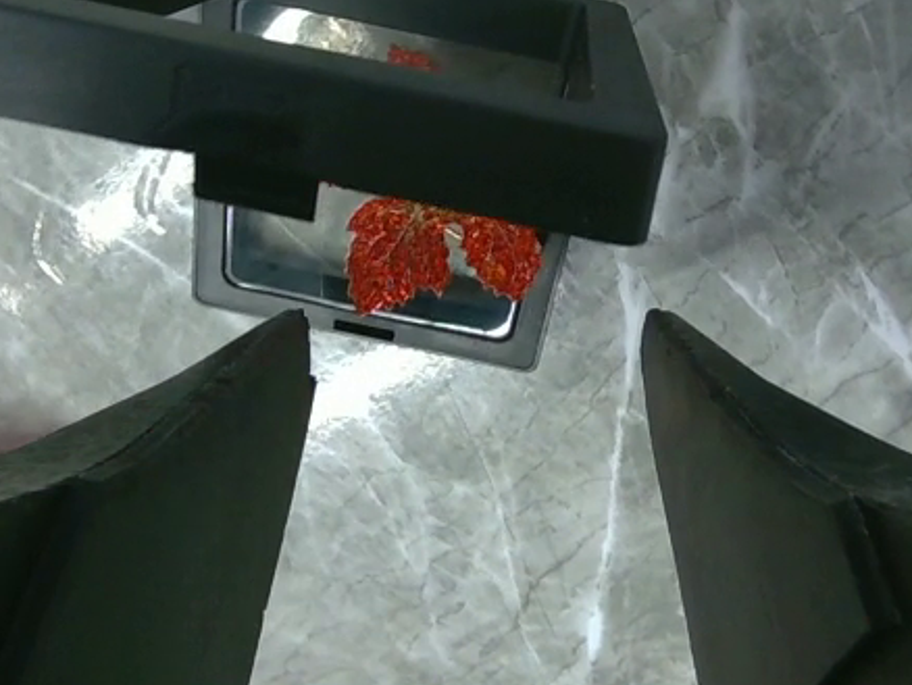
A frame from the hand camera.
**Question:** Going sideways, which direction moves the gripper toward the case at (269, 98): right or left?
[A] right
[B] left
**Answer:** B

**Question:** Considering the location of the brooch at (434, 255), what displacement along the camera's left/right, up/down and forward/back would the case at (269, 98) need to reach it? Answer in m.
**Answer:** right by 0.007 meters, then down by 0.015 meters, then forward by 0.075 meters

